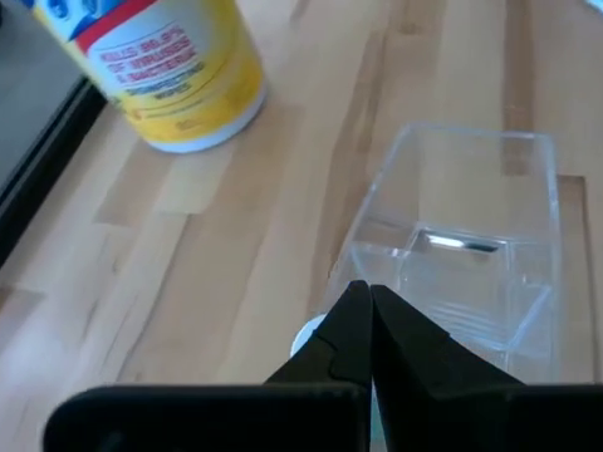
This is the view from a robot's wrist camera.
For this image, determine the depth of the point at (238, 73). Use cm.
27.3

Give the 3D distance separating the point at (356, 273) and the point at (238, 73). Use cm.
15.3

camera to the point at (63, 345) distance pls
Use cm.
25.5

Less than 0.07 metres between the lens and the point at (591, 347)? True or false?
False

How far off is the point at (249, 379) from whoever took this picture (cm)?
21.3

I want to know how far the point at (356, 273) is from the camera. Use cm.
22.7

